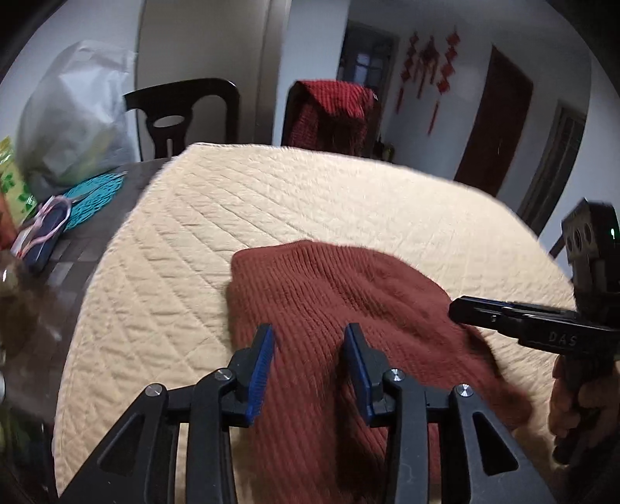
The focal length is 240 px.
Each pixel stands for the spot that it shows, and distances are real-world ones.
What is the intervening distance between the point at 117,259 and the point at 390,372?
0.260 m

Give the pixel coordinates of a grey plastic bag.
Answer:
(74, 116)

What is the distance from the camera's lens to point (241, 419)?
0.063 metres

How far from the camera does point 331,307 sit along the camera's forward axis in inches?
6.11

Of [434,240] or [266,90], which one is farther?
[266,90]

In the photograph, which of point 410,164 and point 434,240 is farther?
point 410,164

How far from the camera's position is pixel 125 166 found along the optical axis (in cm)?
38.9

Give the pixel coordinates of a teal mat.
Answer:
(93, 194)

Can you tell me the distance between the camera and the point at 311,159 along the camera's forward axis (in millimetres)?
452

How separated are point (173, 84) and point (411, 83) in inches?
119.28

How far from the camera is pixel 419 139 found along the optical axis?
2315 mm

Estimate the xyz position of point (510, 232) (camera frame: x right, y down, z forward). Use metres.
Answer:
(0.471, -0.077, 0.403)

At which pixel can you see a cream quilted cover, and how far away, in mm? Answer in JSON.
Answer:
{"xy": [271, 194], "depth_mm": 325}

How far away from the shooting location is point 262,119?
81.1 centimetres

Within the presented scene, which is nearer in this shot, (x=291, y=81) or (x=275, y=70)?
(x=275, y=70)

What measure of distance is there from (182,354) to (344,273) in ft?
0.445

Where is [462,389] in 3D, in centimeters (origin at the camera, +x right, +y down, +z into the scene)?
(5.4, 4.3, 6.2)

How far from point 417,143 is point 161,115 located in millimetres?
2753

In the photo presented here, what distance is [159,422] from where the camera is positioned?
1.93 inches

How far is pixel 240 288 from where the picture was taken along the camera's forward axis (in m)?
0.164

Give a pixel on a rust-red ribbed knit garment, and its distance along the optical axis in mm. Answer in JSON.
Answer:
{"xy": [329, 295], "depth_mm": 164}

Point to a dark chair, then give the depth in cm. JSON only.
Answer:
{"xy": [182, 113], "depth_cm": 47.8}
